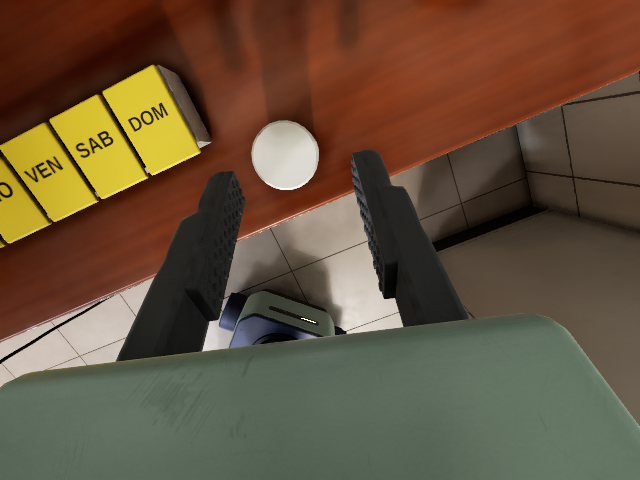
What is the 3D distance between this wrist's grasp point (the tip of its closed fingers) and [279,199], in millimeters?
44

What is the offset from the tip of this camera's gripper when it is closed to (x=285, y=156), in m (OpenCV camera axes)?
(-0.004, -0.001, -0.009)

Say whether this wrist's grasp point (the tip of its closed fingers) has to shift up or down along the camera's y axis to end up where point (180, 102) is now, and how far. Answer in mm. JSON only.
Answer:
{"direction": "up", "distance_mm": 32}

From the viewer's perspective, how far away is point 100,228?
0.579 ft

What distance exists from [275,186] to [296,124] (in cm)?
2.6

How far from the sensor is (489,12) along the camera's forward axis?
0.14 meters

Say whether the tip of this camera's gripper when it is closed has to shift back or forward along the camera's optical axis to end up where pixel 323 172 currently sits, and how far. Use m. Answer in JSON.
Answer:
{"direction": "forward", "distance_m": 0.036}

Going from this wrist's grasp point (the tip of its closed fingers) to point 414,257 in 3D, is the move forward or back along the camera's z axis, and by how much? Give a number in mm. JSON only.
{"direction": "back", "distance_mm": 59}

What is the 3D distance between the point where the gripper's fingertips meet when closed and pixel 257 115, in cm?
4.8

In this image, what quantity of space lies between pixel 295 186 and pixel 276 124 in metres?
0.03

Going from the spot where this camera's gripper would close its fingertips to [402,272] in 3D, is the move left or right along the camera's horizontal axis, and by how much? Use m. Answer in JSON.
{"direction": "right", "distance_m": 0.030}

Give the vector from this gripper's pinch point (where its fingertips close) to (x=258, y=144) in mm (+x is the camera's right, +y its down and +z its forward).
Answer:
(-14, -6, -11)

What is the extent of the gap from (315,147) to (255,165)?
0.085ft

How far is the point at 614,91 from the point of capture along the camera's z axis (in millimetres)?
617

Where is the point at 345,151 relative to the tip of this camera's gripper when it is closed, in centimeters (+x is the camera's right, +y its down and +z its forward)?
(2.5, -1.6, 3.2)

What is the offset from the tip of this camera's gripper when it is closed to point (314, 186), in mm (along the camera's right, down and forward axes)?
(8, 2, 38)

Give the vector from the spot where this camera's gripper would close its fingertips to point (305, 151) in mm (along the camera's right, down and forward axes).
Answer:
(5, -3, -10)

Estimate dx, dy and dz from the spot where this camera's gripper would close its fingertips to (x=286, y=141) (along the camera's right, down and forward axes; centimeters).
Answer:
(-0.3, -0.7, -1.1)

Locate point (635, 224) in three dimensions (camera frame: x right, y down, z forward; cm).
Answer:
(74.3, -3.7, 69.0)

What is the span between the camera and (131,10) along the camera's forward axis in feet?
0.47
